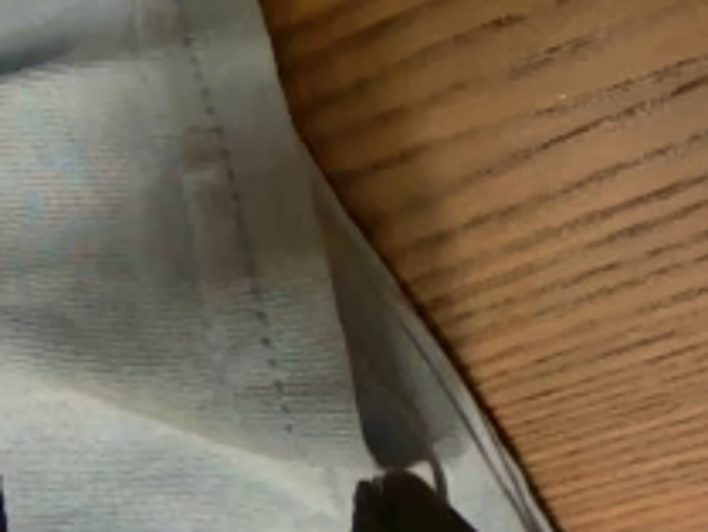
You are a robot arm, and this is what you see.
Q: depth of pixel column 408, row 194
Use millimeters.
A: 151 mm
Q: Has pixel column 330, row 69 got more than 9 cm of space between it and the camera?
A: Yes
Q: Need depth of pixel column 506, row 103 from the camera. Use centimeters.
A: 14.2 cm
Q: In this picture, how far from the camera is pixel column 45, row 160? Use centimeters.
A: 14.2 cm
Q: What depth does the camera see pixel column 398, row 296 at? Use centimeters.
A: 16.1 cm
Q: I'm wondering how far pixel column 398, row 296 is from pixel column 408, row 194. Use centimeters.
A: 1.7 cm
